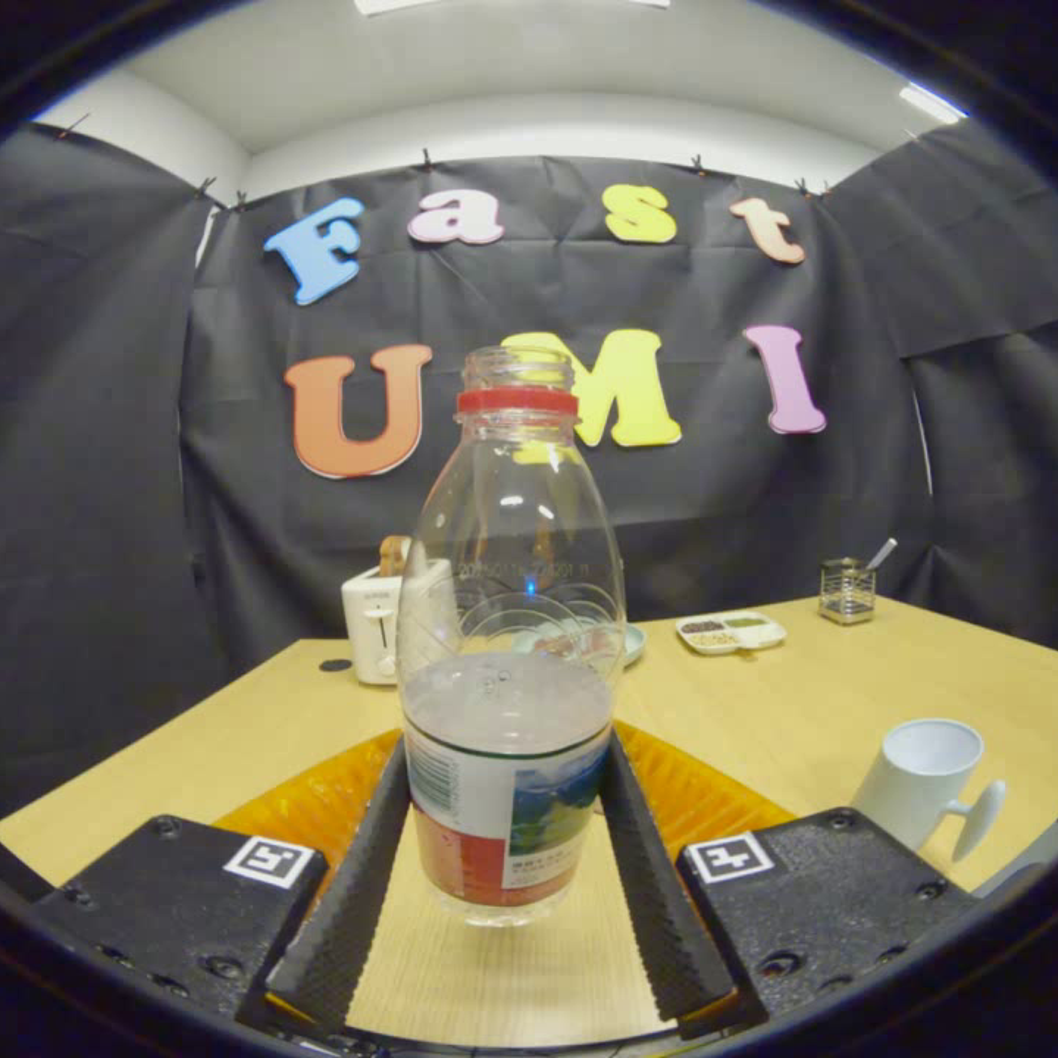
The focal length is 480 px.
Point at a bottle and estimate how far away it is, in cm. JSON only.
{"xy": [510, 607], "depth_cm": 10.4}
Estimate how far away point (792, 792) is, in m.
0.278
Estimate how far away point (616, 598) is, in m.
0.114
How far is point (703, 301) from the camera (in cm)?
89.0
